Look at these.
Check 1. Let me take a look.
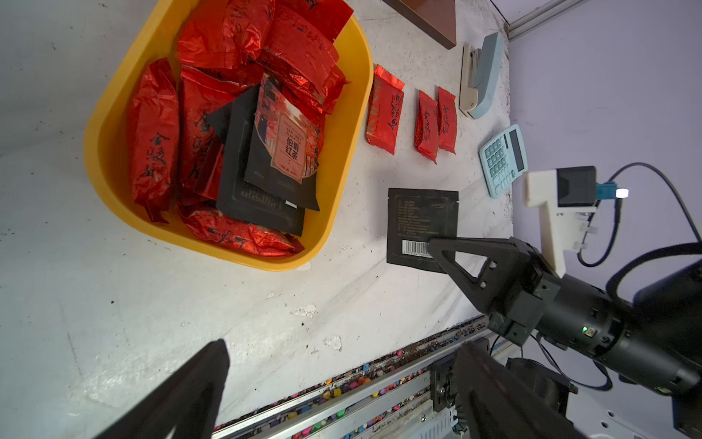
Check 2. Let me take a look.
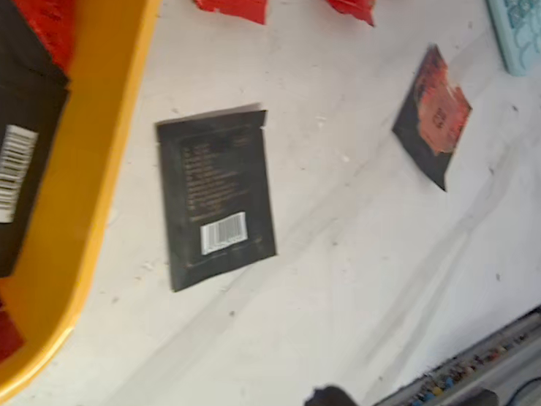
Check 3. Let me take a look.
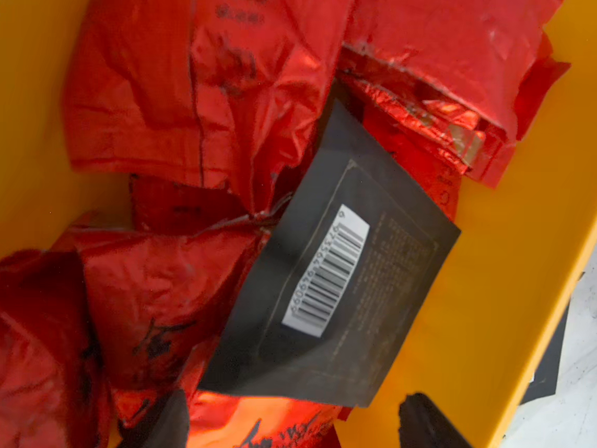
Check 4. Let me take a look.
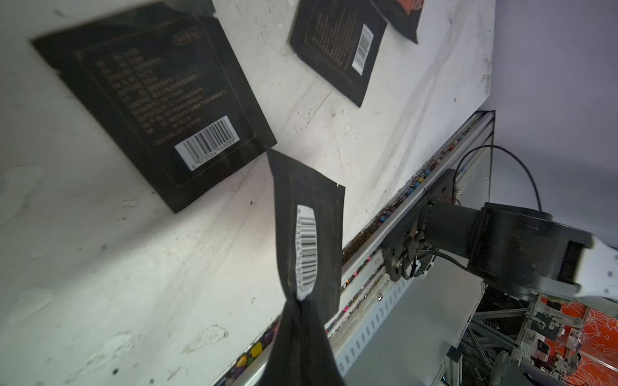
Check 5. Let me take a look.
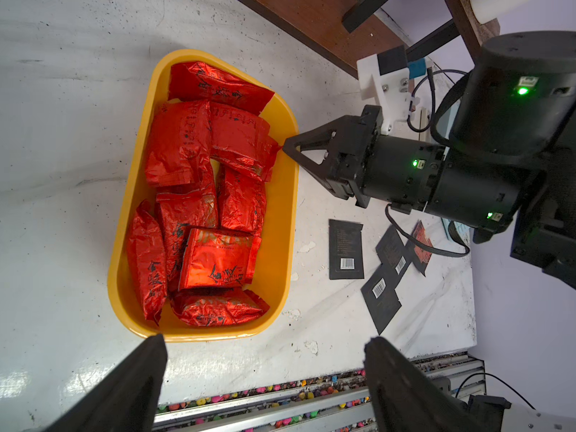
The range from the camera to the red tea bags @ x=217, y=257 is 9.4 inches.
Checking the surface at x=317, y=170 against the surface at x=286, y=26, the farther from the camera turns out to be the surface at x=286, y=26.
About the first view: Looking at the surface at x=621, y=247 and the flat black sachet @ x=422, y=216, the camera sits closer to the flat black sachet @ x=422, y=216.
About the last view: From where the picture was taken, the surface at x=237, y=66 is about 12.7 inches away.
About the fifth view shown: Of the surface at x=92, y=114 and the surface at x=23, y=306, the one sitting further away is the surface at x=92, y=114.
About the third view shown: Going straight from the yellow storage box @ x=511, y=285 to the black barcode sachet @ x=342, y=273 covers 2.7 inches.
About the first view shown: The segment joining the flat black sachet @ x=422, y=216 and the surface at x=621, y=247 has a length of 21.7 inches.
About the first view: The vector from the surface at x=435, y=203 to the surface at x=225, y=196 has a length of 8.4 inches.
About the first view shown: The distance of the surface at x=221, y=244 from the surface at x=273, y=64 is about 6.1 inches.
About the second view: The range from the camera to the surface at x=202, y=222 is 11.2 inches.
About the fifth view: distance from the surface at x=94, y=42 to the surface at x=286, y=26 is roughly 10.5 inches
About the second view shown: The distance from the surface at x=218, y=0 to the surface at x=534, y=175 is 18.5 inches.
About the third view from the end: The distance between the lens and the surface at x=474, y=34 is 3.6 inches.
